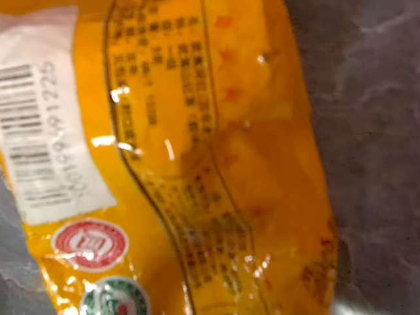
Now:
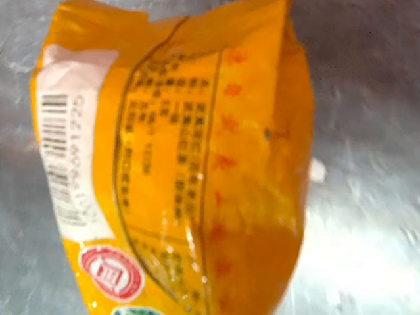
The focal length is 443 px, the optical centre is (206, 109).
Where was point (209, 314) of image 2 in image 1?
moved
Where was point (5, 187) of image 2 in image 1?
out of view
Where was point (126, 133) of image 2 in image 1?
moved
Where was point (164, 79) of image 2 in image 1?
moved
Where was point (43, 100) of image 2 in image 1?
moved
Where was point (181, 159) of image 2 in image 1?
moved
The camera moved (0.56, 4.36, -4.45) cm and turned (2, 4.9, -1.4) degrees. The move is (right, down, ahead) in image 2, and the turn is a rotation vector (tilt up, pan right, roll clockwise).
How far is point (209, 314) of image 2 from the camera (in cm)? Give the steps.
Same point in image 1: it moved, so can't triangulate
Depth ≈ 7.3 cm
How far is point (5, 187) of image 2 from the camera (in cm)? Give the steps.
Same point in image 1: out of view, so can't triangulate
Depth ≈ 19.1 cm
